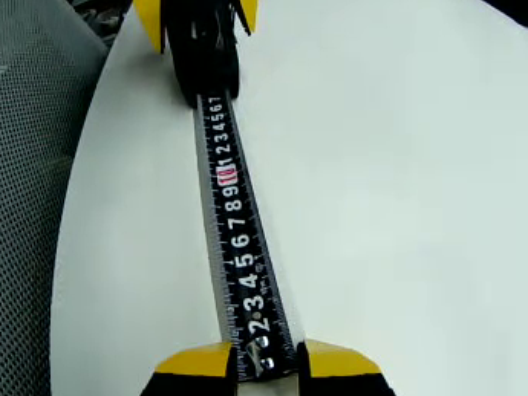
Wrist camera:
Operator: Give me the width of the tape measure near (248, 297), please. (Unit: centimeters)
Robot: 2.6 cm
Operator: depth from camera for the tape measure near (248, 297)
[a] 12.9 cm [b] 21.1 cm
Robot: [a] 12.9 cm
